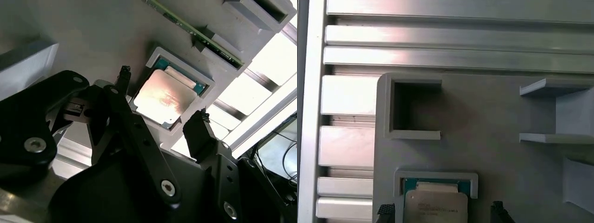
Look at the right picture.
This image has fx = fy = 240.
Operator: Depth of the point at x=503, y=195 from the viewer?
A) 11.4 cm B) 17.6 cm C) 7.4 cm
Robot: B
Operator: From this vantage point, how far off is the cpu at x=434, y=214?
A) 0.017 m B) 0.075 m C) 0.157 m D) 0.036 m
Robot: C
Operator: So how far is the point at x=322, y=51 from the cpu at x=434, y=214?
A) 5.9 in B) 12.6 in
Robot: A
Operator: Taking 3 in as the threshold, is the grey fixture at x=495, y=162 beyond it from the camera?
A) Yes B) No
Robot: A
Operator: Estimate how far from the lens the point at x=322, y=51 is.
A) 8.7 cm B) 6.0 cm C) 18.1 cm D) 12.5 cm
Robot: C
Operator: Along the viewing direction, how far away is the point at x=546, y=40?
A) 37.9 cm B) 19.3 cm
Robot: B
